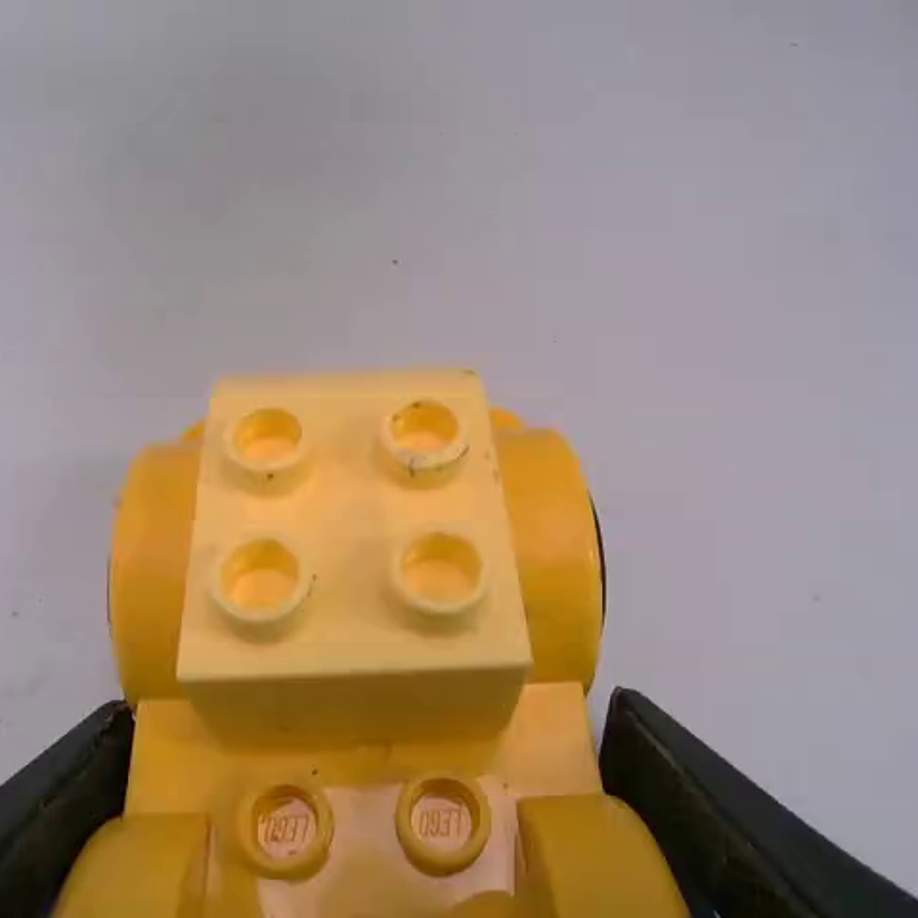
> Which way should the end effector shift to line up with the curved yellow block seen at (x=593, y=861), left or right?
right
